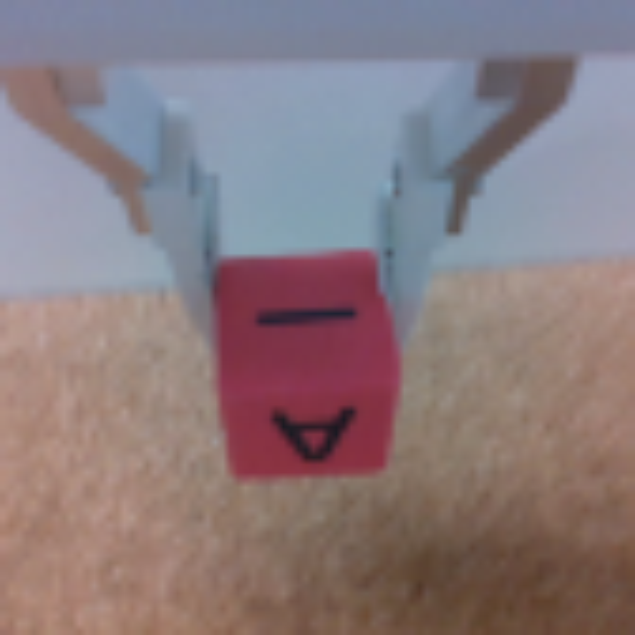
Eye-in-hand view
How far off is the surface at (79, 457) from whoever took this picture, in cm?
Around 27.5 centimeters.
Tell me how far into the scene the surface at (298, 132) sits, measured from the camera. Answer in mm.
Around 318 millimeters.
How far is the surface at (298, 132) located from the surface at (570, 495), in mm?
Around 170 millimeters.
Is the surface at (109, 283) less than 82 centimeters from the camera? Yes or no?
Yes.
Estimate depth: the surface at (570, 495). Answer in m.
Around 0.258 meters.
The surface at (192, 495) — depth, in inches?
Around 10.3 inches.
